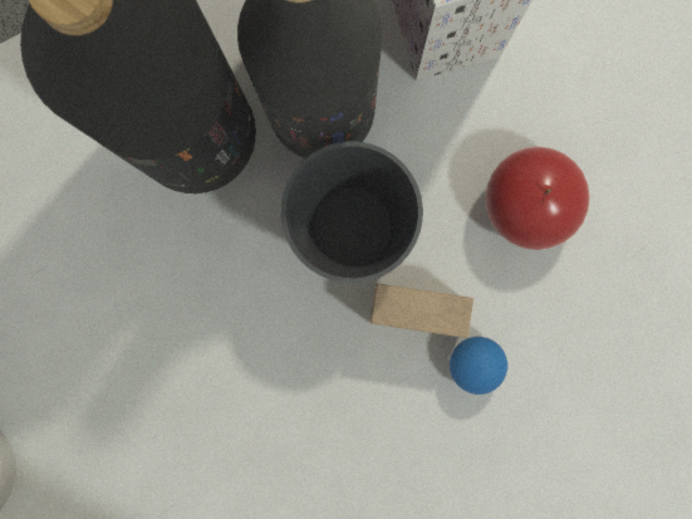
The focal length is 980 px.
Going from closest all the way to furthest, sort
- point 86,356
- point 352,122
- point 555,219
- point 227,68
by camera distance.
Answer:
point 227,68, point 352,122, point 555,219, point 86,356

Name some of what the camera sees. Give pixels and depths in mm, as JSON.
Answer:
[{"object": "box", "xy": [421, 311], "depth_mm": 635}, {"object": "cup", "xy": [352, 211], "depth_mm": 690}, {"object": "bottle", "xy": [137, 71], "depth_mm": 435}]

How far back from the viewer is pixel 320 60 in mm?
479

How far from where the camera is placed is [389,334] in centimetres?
68.9

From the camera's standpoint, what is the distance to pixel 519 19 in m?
0.608

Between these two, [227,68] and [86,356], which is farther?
[86,356]

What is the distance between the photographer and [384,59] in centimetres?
70.0

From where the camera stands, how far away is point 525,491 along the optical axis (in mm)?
683

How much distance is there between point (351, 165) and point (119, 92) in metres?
0.220

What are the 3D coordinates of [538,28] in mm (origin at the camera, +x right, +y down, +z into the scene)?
(138, -166, 700)

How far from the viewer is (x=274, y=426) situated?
2.253 feet

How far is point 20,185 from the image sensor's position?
0.698m

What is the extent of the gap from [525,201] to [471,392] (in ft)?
0.442

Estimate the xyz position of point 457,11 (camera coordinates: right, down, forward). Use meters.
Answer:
(0.063, -0.140, 0.552)

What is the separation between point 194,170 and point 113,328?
0.154m

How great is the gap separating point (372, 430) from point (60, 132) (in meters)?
0.305

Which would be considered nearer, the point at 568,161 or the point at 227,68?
the point at 227,68

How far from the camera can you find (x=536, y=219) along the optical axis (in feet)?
2.074
